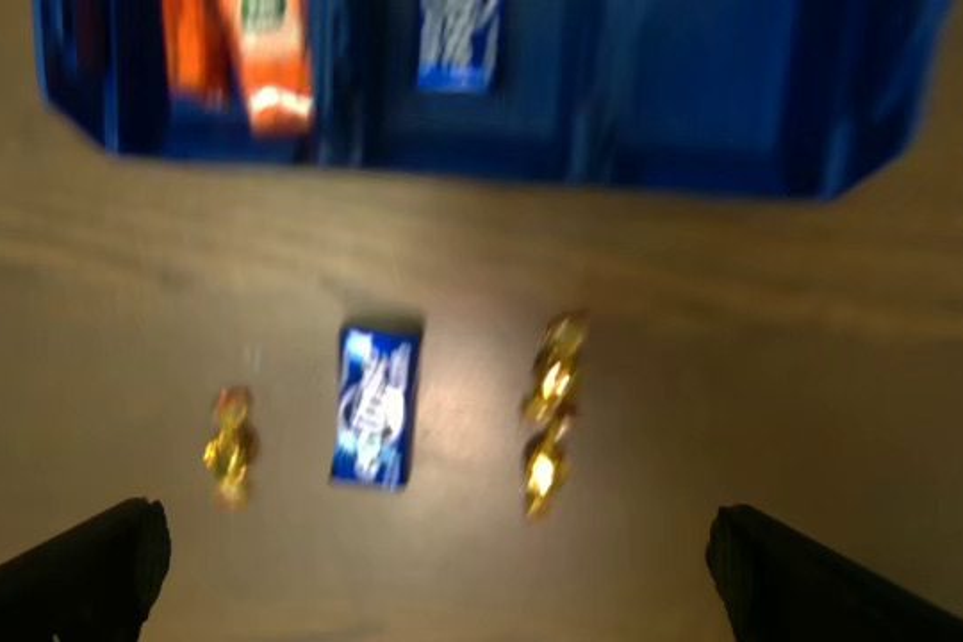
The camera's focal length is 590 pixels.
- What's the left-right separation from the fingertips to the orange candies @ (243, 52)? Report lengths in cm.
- left by 8.7 centimeters
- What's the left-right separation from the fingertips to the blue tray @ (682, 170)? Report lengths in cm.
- right by 10.2 centimeters
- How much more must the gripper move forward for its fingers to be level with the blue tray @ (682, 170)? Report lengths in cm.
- ~19.0 centimeters
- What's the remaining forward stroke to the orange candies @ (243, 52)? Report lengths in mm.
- ~190 millimeters
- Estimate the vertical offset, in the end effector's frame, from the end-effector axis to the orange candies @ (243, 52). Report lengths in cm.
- up by 6.0 centimeters
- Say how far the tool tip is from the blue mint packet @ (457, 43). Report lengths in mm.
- ~211 millimeters
